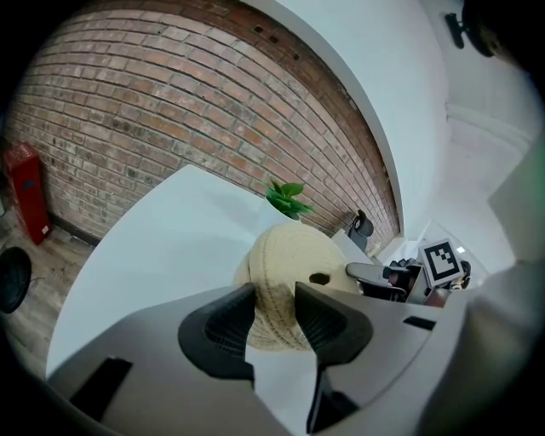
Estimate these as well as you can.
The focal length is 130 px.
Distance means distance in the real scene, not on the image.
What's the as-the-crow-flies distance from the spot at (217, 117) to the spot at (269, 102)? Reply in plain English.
My estimate is 8.5 inches.
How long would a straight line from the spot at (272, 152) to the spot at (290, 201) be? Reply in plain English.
About 14.4 inches.
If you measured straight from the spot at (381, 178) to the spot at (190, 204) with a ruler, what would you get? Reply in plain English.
About 51.8 inches.
